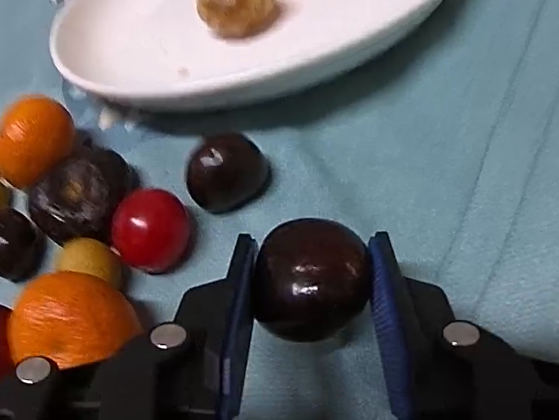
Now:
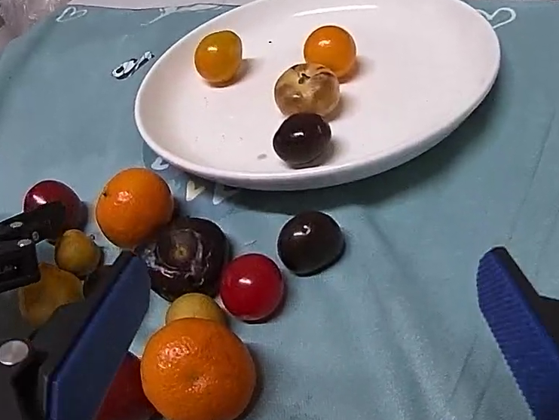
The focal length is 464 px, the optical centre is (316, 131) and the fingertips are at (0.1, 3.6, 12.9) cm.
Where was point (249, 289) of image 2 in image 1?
[143, 232]
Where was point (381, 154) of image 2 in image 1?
[316, 61]
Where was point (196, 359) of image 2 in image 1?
[60, 324]
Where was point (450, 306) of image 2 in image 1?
[399, 252]
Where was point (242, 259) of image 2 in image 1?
[139, 196]
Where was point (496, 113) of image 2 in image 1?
[469, 12]
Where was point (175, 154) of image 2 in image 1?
[84, 77]
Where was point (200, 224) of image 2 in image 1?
[103, 156]
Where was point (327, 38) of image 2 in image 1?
out of view
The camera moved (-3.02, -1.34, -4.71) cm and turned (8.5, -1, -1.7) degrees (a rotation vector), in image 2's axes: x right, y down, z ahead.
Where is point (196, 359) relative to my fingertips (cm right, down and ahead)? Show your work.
In image 1: (60, 324)
Lens distortion: too large to triangulate
Depth by eye ≈ 14.9 cm
Right of the camera ≈ -4.4 cm
Down from the camera ≈ 8.2 cm
From the fingertips = (right, down, depth) − fingertips = (-4.4, 8.2, 14.9) − (0.1, 3.6, 12.9) = (-4.5, 4.6, 2.0) cm
If I closed now, would that point be between the fingertips? no
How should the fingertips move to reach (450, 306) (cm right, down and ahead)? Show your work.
In image 1: (399, 252)
Lens distortion: too large to triangulate
Depth by eye ≈ 18.1 cm
Right of the camera ≈ 5.7 cm
Down from the camera ≈ 7.4 cm
From the fingertips = (right, down, depth) − fingertips = (5.7, 7.4, 18.1) − (0.1, 3.6, 12.9) = (5.6, 3.8, 5.2) cm
If I closed now, would that point be between the fingertips? no
